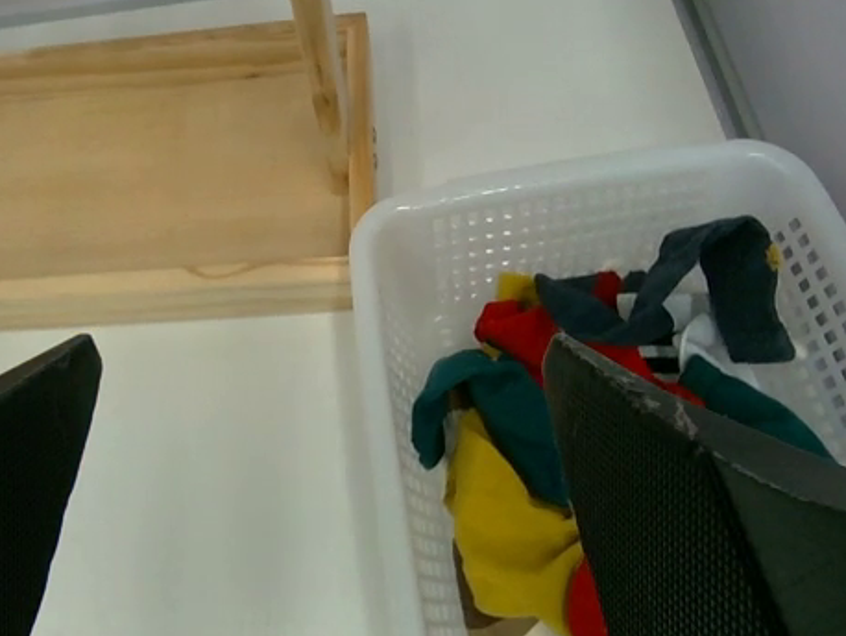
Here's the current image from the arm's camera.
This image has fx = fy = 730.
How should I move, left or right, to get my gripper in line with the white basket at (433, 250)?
Right.
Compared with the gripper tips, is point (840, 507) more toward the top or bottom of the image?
Bottom.
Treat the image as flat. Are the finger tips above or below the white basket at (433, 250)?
Below.
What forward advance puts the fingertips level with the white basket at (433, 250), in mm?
207mm.
